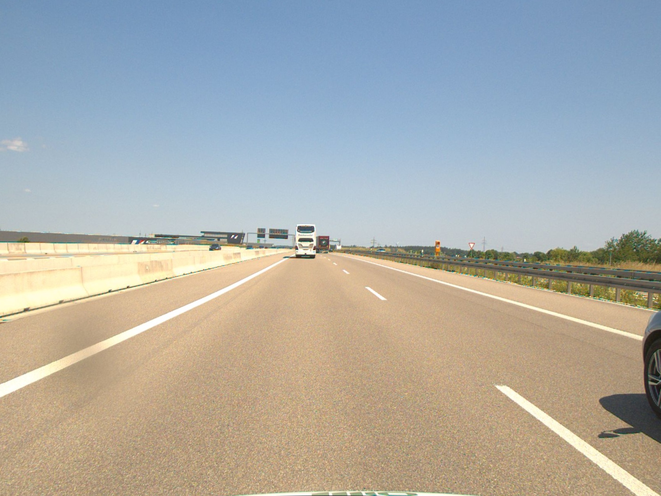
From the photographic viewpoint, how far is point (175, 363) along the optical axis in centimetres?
859

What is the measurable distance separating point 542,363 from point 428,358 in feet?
4.99

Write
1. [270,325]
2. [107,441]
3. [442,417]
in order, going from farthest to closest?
[270,325] → [442,417] → [107,441]

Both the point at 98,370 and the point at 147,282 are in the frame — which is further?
the point at 147,282

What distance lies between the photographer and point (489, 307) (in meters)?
17.4

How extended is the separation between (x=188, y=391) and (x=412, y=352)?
3876 millimetres

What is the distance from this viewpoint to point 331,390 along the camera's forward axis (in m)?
7.11

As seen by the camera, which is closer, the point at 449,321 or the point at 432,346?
the point at 432,346

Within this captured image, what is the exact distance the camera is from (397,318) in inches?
563

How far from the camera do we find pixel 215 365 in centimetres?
860

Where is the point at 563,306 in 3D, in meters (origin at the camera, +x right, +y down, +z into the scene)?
(6.29, 1.52, 18.04)

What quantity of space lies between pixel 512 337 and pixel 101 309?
9271mm

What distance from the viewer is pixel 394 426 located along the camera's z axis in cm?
588

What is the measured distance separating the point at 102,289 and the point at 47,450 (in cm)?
1550

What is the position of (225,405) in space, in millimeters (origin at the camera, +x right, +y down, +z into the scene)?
(-1012, 1452, 6461)

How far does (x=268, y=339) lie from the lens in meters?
10.9

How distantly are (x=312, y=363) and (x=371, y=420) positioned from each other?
289 centimetres

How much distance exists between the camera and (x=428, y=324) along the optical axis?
44.3 feet

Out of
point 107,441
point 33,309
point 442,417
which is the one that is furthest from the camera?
point 33,309

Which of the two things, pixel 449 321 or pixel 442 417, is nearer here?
pixel 442 417

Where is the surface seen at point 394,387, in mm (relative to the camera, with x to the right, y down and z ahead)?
(698, 1459, 7303)

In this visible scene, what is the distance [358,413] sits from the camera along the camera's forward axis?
20.2 feet

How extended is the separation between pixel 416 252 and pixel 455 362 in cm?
5965
